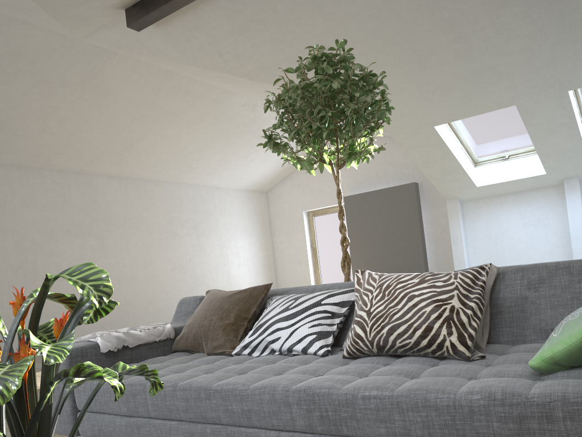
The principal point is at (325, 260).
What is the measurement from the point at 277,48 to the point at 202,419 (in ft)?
15.8

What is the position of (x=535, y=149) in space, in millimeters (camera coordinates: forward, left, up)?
(7009, -2915, 1541)

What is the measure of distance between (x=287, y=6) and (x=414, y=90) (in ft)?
6.04

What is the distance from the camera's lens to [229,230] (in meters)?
10.9

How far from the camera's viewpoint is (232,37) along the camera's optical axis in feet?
18.1

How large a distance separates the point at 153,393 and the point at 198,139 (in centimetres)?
836

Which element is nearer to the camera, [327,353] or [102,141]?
[327,353]

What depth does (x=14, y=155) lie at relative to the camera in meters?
7.08

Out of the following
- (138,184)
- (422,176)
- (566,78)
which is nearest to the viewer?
(566,78)

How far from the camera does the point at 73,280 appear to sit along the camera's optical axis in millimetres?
792

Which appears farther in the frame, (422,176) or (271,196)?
(271,196)

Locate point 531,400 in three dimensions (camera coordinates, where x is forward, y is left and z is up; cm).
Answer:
(119, -48, -33)

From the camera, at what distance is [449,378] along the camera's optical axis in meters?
1.42

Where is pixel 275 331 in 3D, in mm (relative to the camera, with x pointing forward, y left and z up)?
(2200, 218, -309)

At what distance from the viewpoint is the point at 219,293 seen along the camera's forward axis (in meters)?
2.66

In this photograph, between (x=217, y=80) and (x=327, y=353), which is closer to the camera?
(x=327, y=353)

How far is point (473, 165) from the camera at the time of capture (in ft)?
26.6

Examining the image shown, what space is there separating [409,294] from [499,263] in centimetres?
709

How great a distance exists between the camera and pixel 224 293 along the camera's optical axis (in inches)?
103

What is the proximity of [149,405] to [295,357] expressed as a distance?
0.59 m

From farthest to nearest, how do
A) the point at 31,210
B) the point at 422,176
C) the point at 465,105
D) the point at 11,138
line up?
the point at 422,176
the point at 31,210
the point at 11,138
the point at 465,105

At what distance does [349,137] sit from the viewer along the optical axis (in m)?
2.70

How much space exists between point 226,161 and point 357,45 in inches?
196
